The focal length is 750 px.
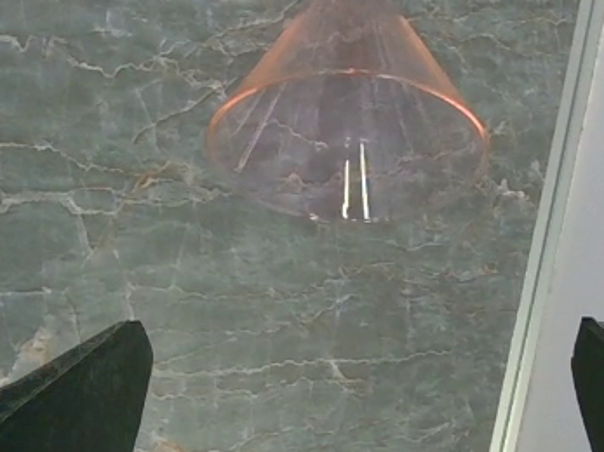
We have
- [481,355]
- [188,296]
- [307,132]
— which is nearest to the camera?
[188,296]

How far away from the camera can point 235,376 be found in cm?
34.8

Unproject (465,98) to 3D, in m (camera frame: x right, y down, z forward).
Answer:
(0.088, -0.068, 0.397)

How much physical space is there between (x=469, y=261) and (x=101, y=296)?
0.191m

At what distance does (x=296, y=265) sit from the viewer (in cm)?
36.0

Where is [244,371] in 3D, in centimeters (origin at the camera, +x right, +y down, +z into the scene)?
(-2.6, 6.8, 35.0)

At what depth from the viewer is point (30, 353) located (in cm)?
31.3

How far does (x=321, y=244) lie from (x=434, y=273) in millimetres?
69

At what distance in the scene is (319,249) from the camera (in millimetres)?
365

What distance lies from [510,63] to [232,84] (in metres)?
0.163

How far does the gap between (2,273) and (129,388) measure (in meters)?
0.189

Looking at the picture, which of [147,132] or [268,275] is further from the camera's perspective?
[268,275]

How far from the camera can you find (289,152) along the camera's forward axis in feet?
1.173

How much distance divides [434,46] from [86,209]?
0.192 m

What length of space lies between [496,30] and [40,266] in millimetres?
262

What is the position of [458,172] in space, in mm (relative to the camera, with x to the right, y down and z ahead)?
(84, -28, 398)

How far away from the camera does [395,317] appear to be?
383 mm

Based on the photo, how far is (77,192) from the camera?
0.319 metres

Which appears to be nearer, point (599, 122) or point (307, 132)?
point (307, 132)

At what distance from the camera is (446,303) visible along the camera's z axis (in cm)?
39.5

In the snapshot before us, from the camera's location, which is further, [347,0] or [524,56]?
[524,56]

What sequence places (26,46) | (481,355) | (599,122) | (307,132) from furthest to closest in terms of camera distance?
(599,122) → (481,355) → (307,132) → (26,46)

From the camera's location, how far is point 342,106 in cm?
36.8
